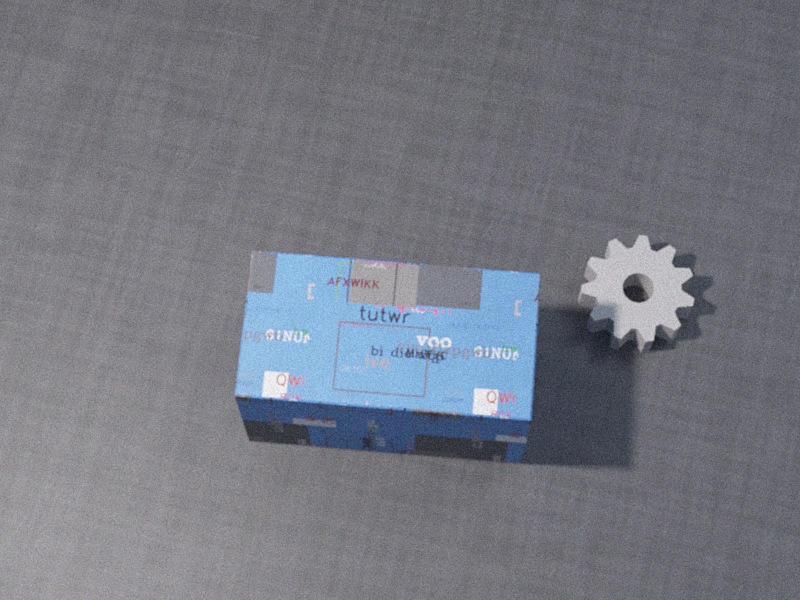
Q1. Determine whether the box at (388, 356) is narrower than 2 in. (yes/no)
A1. No

Q2. Give me the range from the camera to the box at (388, 356). No need to be exact.
A2. About 32 in.

